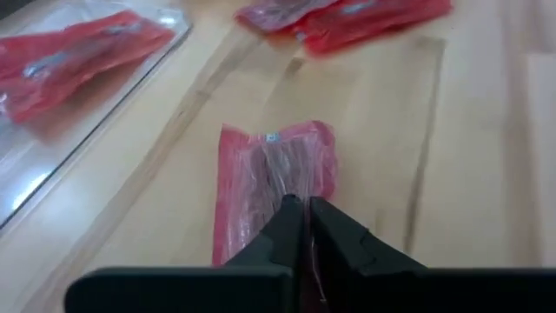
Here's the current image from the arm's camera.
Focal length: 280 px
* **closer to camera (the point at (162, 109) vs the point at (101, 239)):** the point at (101, 239)
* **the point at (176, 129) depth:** 15.4 cm
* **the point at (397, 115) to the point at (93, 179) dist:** 15.8 cm
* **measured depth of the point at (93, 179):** 13.9 cm
